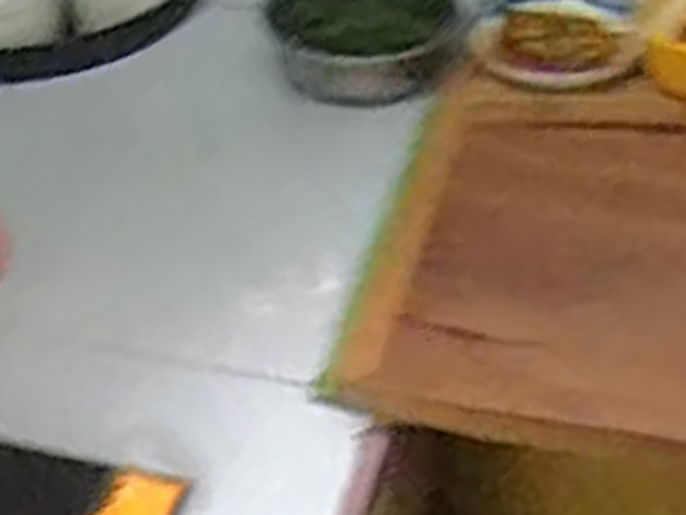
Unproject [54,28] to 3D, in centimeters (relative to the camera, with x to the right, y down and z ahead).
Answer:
(-33.4, -26.3, 148.9)

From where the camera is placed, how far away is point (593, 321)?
1.170m

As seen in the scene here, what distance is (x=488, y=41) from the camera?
4.541ft

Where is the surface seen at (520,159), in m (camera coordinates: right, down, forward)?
(0.169, -0.093, 1.278)

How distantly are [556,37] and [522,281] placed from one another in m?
0.314

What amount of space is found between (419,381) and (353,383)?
0.052 meters

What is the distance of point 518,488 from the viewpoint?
1497 millimetres

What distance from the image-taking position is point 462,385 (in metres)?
1.022

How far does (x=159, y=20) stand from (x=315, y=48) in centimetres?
21.4

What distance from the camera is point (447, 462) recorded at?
1.502 metres

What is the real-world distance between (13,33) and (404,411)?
0.712 m

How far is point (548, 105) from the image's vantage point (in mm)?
1335

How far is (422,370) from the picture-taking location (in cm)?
101.8

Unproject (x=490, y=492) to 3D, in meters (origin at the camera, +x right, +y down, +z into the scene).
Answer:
(0.169, 0.273, 1.509)

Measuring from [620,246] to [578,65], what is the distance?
245mm

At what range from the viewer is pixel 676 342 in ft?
3.679

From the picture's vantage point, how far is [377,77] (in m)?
1.467
